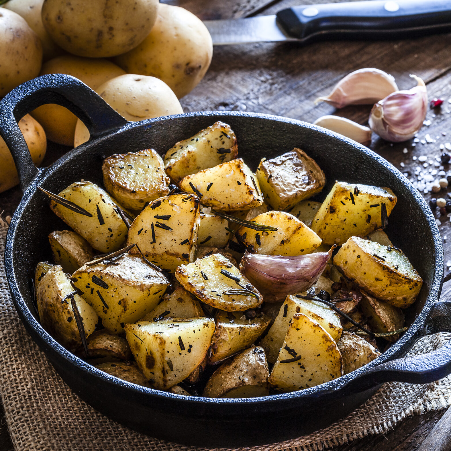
For the pan side handle located at x=50, y=94 versus the kitchen knife located at x=360, y=20, the deeper object is the kitchen knife.
For the raw potato located at x=134, y=101 versus the roasted potato chunk located at x=120, y=290, the deeper object is the raw potato.
For the surface at x=333, y=163 versus the surface at x=300, y=364, the deeper object is the surface at x=333, y=163.
The pan side handle located at x=50, y=94 and the kitchen knife located at x=360, y=20 are twenty-four centimetres apart.
The estimated depth of the surface at x=296, y=248 from the camera is thirty-nine centimetres.
The camera is separated from the surface at x=119, y=134 by forty-one centimetres.
